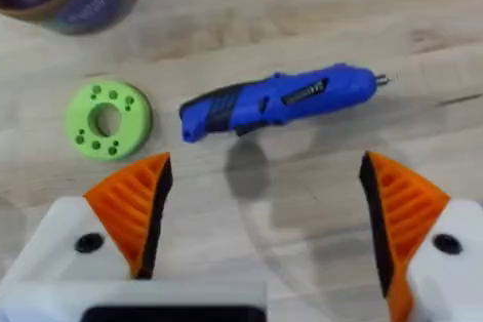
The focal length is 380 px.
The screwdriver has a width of five centimetres.
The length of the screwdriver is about twenty centimetres.
